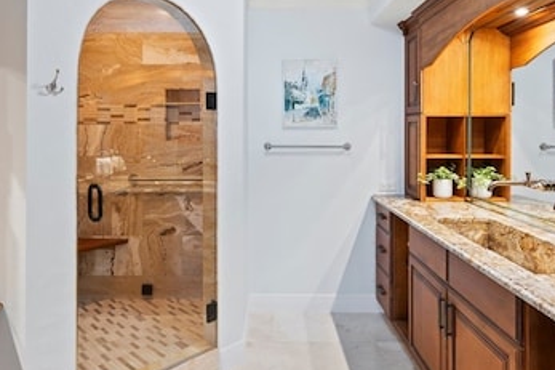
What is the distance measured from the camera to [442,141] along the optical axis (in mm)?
3859

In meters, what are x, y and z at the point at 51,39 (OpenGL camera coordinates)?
(-0.99, 0.64, -2.05)

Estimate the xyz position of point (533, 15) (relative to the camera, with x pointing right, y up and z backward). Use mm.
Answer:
(1475, 983, -2742)

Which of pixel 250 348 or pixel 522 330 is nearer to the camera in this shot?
pixel 522 330

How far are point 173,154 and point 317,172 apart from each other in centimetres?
138

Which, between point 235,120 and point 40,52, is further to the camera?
point 235,120

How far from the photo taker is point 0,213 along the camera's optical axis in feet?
6.69

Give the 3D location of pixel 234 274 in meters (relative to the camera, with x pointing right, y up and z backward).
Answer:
(-0.27, -0.55, -3.09)

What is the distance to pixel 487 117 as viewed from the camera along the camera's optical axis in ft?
11.3

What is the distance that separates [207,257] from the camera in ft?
9.97

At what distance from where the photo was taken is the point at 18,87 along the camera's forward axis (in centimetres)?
199

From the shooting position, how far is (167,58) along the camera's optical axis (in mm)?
4362

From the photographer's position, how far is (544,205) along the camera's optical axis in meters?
2.87

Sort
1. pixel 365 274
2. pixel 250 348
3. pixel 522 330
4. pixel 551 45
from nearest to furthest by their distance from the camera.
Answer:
pixel 522 330
pixel 551 45
pixel 250 348
pixel 365 274

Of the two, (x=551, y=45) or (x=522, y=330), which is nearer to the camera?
(x=522, y=330)

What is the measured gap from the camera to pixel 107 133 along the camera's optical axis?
4.40 meters

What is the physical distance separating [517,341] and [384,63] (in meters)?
2.69

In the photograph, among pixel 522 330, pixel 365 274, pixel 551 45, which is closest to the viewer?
pixel 522 330

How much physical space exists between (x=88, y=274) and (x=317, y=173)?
7.33 ft

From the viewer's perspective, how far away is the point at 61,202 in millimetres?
2160

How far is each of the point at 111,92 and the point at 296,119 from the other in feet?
5.78

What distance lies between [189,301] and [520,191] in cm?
271

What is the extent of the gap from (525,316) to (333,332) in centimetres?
211
